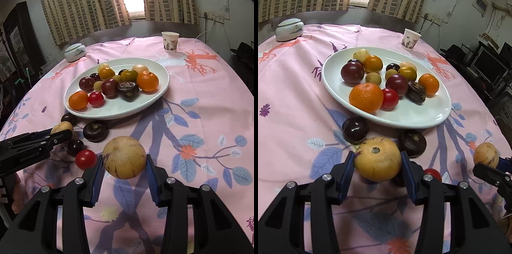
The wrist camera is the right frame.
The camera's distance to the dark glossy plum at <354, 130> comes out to 14.0cm.
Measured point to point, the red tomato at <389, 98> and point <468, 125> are 20.8cm apart.
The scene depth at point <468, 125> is 25.1cm.
